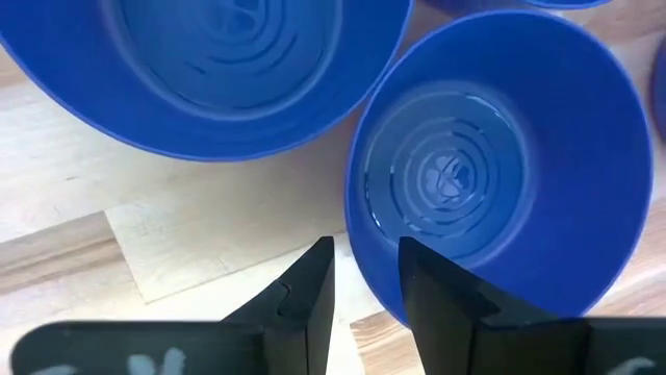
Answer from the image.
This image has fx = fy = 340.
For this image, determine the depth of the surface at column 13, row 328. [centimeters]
Its depth is about 13.0 cm.
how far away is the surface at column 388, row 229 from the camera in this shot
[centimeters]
Looks like 15.1 cm.
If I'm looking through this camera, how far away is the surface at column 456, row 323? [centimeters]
The camera is 6.6 cm from the surface at column 456, row 323.
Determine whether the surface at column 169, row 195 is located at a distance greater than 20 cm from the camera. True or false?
false
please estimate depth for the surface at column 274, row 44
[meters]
Approximately 0.136 m.
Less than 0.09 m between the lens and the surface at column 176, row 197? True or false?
false
